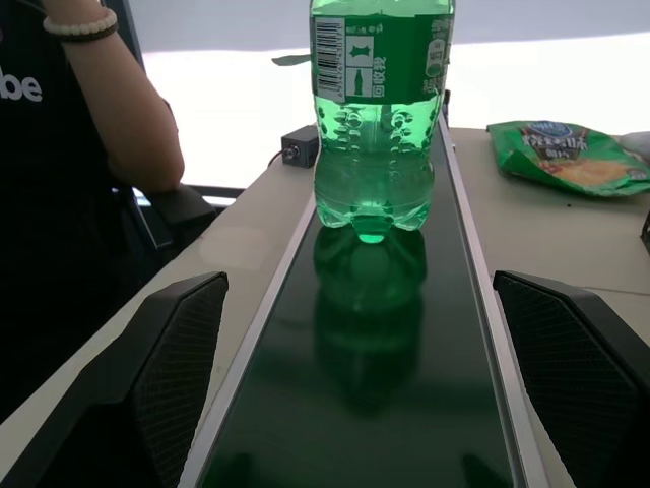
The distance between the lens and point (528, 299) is 86 millimetres.
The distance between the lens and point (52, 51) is 457 millimetres.
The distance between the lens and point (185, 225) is 548 millimetres.
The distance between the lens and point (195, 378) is 80 millimetres.
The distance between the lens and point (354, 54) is 155 millimetres.
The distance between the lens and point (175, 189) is 625 millimetres.
